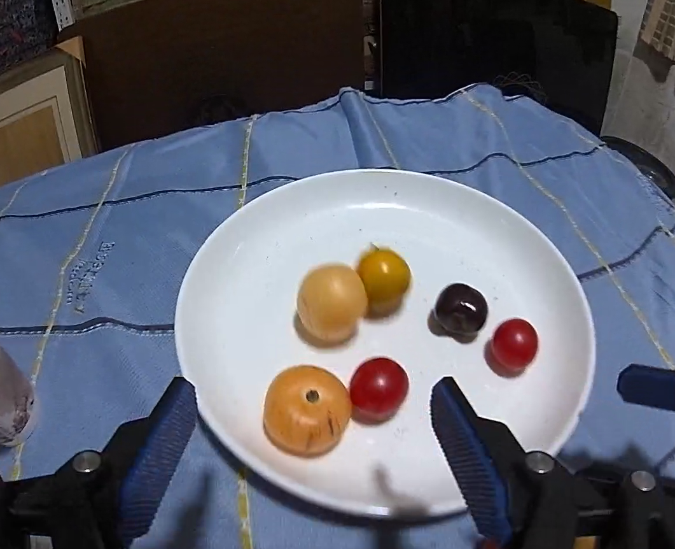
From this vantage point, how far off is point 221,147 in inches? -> 15.8 inches
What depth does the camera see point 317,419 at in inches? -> 6.6 inches
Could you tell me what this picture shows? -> A gripper's two dark fingers reach toward a white plate of small round fruits or tomatoes in various colours, set on a blue cloth with yellow and dark lines.
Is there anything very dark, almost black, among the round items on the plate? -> Yes, one of the round items is a very dark, nearly black colour.
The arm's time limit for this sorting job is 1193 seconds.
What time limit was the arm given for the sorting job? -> 1193 seconds
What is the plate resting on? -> A blue cloth
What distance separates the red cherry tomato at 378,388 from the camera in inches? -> 7.2 inches
